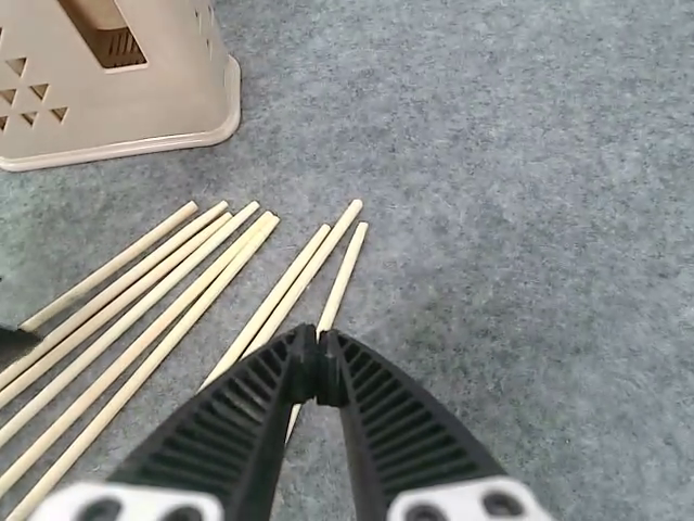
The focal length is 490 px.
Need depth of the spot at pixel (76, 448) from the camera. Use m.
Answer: 0.211
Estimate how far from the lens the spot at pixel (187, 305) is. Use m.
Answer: 0.235
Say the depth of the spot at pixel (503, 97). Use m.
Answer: 0.262
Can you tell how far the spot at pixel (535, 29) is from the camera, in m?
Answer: 0.279
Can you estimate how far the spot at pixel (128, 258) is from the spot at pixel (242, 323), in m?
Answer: 0.073
